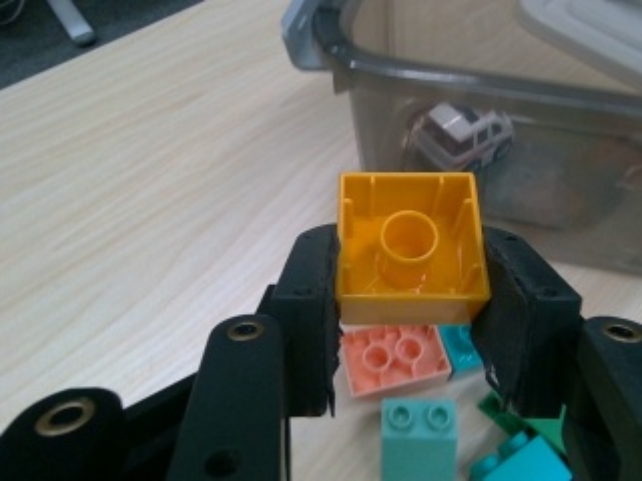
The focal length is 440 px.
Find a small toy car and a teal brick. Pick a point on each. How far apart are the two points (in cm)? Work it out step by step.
Small toy car: pixel (462, 135), depth ≈ 18.0 cm
Teal brick: pixel (418, 419), depth ≈ 18.4 cm
Gap across the image ≈ 12.1 cm
Depth gap = 18.4 − 18.0 = 0.4 cm
Distance = √(gap across the image² + depth gap²) = √(12.1² + 0.4²) = 12.1 cm
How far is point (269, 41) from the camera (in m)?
0.375
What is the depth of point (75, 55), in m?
1.375
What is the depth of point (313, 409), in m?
0.079
